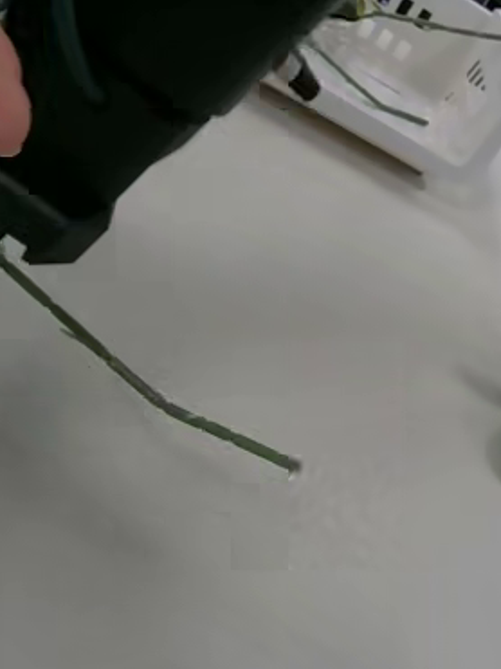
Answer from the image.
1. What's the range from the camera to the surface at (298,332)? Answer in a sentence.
The camera sees the surface at (298,332) at a depth of 17.5 inches.
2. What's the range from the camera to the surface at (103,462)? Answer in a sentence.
The camera sees the surface at (103,462) at a depth of 12.5 inches.
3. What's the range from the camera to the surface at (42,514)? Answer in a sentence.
The camera sees the surface at (42,514) at a depth of 11.4 inches.
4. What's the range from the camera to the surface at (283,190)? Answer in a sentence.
The camera sees the surface at (283,190) at a depth of 21.7 inches.
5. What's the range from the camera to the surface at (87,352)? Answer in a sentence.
The camera sees the surface at (87,352) at a depth of 14.0 inches.
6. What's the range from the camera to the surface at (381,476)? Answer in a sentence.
The camera sees the surface at (381,476) at a depth of 15.5 inches.
